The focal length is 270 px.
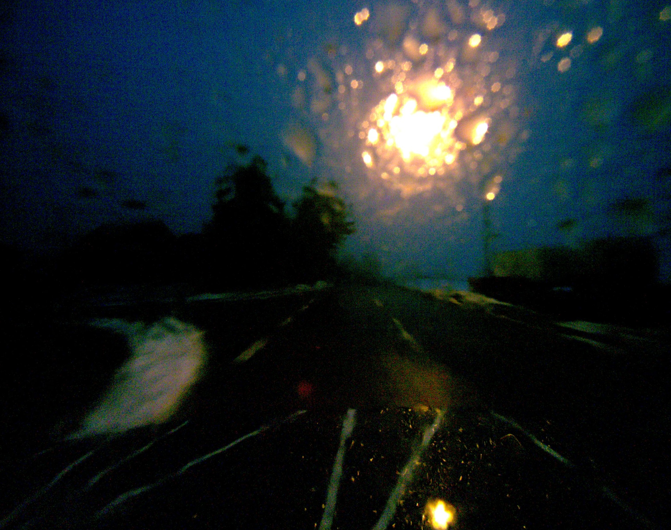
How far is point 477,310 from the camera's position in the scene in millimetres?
9665

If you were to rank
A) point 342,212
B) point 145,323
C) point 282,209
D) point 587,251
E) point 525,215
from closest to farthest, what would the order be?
1. point 525,215
2. point 145,323
3. point 587,251
4. point 282,209
5. point 342,212

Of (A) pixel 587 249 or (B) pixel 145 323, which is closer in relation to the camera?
(B) pixel 145 323

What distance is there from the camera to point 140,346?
6.84m

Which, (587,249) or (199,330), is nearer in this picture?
(199,330)

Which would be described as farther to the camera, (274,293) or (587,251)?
(274,293)

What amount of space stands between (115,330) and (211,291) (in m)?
13.4

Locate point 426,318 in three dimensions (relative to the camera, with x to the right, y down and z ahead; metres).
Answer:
(2.89, 1.69, 8.45)

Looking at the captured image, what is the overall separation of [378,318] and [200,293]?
16660 millimetres

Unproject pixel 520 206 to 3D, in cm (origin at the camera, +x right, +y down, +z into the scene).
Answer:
(94, -30, 134)

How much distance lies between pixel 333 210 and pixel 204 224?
793 inches

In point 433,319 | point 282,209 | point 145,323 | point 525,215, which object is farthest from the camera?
point 282,209

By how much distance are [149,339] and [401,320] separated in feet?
22.5

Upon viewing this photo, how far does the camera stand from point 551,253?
13523 millimetres

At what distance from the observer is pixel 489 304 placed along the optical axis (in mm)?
10963

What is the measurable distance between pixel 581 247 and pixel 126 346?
744 inches

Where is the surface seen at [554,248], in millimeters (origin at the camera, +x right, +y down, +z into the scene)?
(11431, -836, 13580)

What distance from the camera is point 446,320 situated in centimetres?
818

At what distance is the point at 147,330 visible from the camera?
7813mm

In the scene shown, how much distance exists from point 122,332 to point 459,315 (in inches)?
408

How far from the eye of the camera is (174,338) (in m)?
6.87

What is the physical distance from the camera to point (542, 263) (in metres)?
13.4

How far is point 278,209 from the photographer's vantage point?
1110 inches
